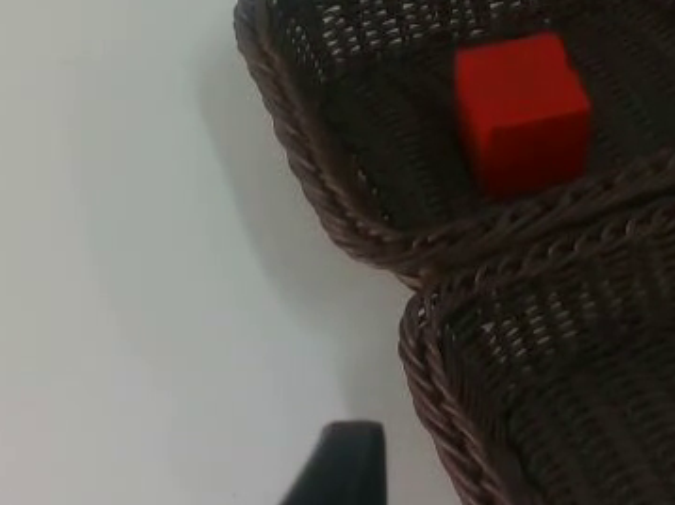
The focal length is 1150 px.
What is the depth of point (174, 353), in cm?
50.9
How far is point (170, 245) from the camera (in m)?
0.546
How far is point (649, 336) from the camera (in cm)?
49.6
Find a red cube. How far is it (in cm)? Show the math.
Position in the image: (523, 108)
Opposite edges: (461, 127), (589, 104)
Apparent size = √((589 - 461)² + (127 - 104)²) = 130 px
Physical size ≈ 5.9 cm
Distance from the camera = focal length × physical size / apparent size = 1150 × 5.9 / 130 = 52.2 cm
